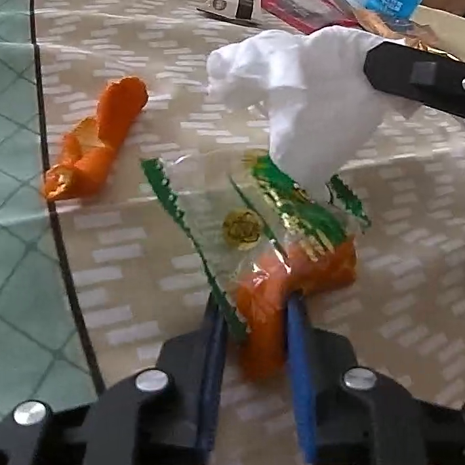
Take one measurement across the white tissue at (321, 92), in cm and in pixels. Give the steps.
True span ≈ 5.1 cm
Opposite edges: (261, 32), (368, 140)
Apparent span = sqrt((368 - 261)^2 + (140 - 32)^2) = 152 px
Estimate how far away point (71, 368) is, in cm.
9.8
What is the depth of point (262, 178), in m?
0.127
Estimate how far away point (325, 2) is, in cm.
32.9
